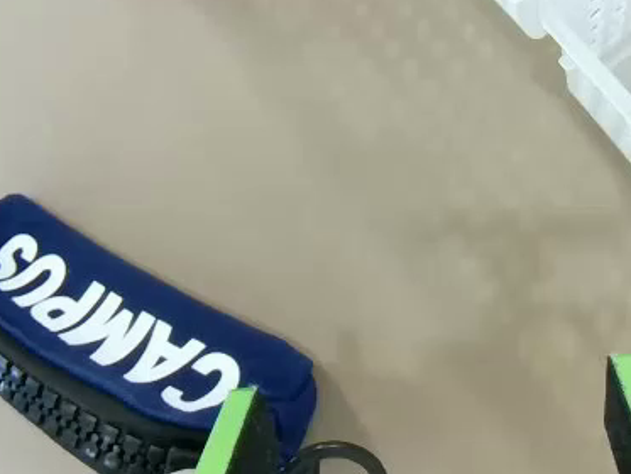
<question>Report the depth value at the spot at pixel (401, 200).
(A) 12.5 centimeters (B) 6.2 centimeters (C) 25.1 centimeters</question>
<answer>C</answer>
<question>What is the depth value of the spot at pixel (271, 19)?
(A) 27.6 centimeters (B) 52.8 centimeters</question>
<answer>A</answer>
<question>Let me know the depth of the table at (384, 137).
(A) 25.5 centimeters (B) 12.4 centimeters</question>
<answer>A</answer>
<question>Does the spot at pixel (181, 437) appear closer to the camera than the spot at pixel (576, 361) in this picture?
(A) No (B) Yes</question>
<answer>B</answer>
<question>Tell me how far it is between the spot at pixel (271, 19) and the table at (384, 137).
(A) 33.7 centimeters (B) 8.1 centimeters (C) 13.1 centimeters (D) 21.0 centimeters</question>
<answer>B</answer>
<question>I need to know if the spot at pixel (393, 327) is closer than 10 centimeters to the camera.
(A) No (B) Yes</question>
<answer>A</answer>
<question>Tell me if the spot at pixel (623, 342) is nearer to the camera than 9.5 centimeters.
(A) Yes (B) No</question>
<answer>B</answer>
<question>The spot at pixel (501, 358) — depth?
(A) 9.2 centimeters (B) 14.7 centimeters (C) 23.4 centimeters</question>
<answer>C</answer>
